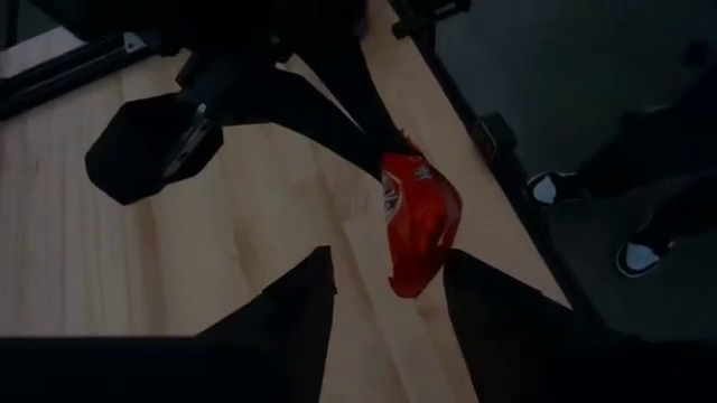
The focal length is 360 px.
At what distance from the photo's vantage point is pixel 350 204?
0.471 meters

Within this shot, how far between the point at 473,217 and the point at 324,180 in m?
0.198

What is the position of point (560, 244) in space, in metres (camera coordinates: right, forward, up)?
(0.225, 0.406, -0.044)

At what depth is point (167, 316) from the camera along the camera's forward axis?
0.458 metres

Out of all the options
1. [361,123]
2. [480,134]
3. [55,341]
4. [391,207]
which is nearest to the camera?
[55,341]

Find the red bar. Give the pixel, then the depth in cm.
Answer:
(417, 218), 11.7 cm

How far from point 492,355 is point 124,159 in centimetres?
15.9

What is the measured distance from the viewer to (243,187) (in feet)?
1.671

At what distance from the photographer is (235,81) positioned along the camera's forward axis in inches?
5.58

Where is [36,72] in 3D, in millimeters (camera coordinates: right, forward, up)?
(-603, 668, 247)

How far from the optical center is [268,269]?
0.458 m

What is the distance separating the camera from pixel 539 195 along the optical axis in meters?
0.436

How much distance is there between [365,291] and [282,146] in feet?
0.793

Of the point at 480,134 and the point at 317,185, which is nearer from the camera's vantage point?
the point at 480,134

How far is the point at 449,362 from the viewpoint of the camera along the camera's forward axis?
0.382m

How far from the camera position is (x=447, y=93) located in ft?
1.664

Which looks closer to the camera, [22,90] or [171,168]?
[171,168]

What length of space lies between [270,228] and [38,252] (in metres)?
0.365
